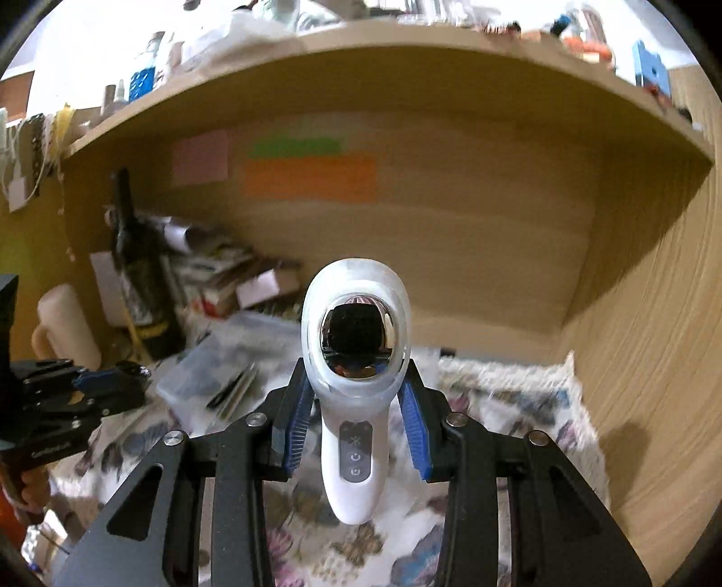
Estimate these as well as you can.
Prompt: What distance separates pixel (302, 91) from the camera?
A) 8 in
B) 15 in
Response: A

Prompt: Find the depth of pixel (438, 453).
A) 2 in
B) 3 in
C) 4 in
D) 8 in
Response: B

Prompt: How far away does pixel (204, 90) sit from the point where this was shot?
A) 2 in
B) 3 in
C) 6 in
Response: C

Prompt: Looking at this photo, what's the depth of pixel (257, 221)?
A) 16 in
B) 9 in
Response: A

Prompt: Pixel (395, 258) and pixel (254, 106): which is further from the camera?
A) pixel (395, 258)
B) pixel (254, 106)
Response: A

